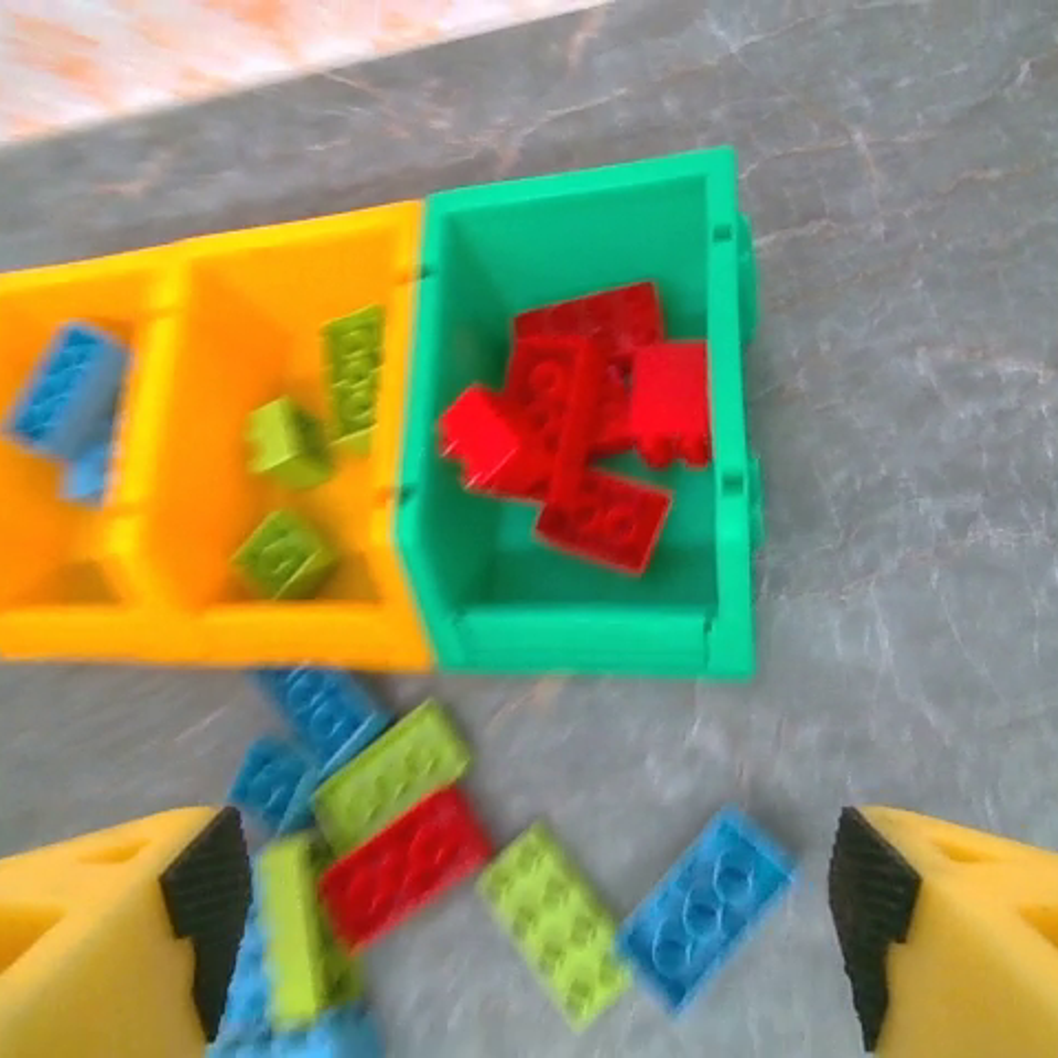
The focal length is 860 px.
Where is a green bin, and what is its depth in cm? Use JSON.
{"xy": [583, 640], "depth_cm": 30.9}
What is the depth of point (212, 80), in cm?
52.4
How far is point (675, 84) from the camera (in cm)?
40.9
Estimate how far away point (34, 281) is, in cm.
40.2
